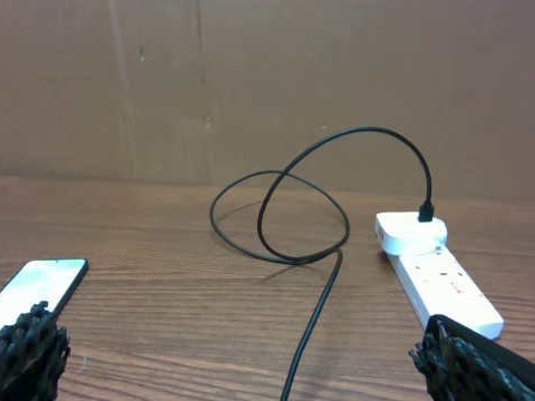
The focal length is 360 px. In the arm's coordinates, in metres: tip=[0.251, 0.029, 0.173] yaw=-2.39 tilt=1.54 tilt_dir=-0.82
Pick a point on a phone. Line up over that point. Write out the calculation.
Phone: at (47, 279)
Where the gripper would land: below the image
Error right in the image ≈ -0.228 m
Error up in the image ≈ 0.250 m
Image right, in the arm's axes = (cos(yaw), sin(yaw)) = (cos(-2.39), sin(-2.39)) = (-0.731, -0.683)
Image up, in the arm's axes = (-sin(yaw), cos(yaw)) = (0.683, -0.731)
Move = error right × image right + error up × image up = -0.228 × (-0.731, -0.683) + 0.250 × (0.683, -0.731) = (0.337, -0.027) m
New position = tip + move = (0.251, 0.029) + (0.337, -0.027) = (0.588, 0.002) m
Distance to move = √(0.337² + (-0.027)²) = 0.338 m
Lined up before moving (within 0.02 m)? 0.338 ≥ 0.02, so no
